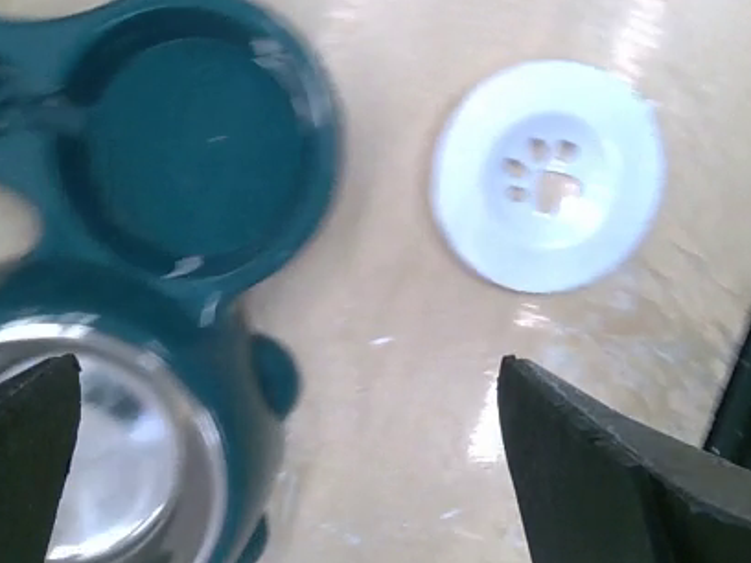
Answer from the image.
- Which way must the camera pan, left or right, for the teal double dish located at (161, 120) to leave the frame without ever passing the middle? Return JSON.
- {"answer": "right"}
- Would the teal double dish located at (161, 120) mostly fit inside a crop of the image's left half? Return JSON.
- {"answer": "yes"}
